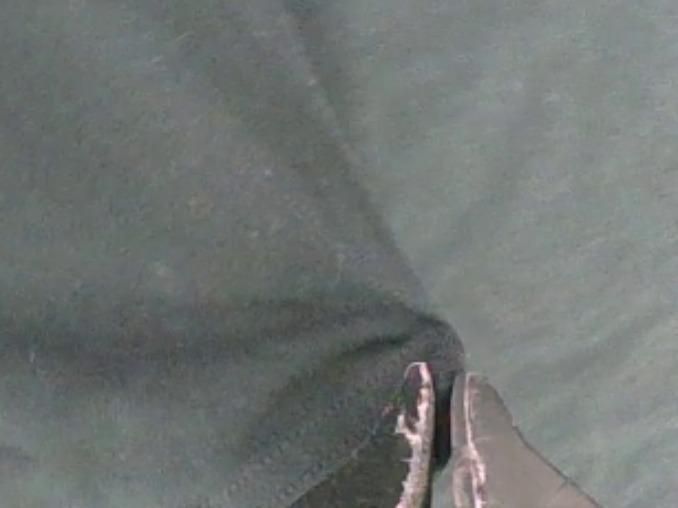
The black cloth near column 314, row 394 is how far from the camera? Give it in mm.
around 193 mm

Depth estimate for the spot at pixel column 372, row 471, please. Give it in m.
around 0.100 m

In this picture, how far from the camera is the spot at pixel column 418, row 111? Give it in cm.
around 18.5 cm

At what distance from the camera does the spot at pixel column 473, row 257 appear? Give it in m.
around 0.196 m

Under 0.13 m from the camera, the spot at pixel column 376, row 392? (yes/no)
no

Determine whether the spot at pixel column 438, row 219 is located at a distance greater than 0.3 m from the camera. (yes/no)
no

